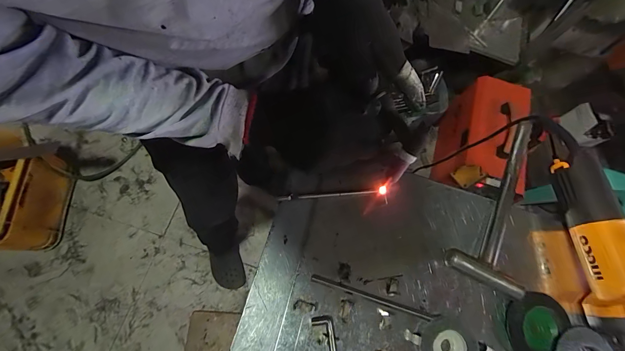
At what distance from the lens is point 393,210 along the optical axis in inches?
15.37

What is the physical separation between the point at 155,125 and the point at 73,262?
115.8 cm

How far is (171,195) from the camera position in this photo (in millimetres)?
1269

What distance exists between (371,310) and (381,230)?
3.72 inches

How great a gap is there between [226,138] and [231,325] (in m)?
0.541

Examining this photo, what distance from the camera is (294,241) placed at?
368 mm

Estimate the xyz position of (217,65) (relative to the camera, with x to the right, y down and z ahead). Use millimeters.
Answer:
(-110, -127, 349)

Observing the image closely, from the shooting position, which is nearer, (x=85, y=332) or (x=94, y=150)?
(x=85, y=332)

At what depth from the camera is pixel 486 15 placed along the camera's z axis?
3.813 feet

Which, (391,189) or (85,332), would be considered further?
(85,332)

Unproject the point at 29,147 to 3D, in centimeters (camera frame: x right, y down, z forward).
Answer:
(-95.8, -9.6, 101.9)

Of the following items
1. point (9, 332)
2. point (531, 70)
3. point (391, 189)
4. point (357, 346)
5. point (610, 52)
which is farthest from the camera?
point (531, 70)

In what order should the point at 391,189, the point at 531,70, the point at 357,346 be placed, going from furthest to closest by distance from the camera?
the point at 531,70
the point at 391,189
the point at 357,346

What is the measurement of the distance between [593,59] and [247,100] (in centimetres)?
225.6

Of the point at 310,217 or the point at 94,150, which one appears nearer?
the point at 310,217

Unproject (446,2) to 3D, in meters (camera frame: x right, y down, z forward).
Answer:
(0.527, -0.684, 1.187)

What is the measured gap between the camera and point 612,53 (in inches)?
48.99

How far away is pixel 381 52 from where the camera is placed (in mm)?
345

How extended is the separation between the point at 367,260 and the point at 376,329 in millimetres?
78

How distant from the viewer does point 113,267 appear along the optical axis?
115.2cm

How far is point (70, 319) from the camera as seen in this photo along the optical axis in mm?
1089

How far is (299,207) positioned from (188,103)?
175 millimetres

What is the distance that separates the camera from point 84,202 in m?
1.228
